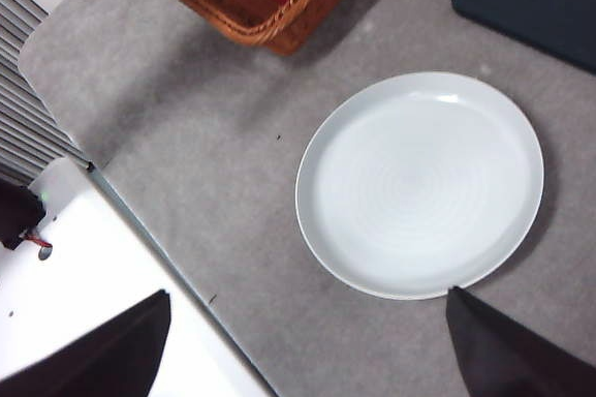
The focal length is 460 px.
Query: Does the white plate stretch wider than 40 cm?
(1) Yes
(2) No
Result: 2
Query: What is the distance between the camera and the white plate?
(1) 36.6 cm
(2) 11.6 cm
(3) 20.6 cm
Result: 1
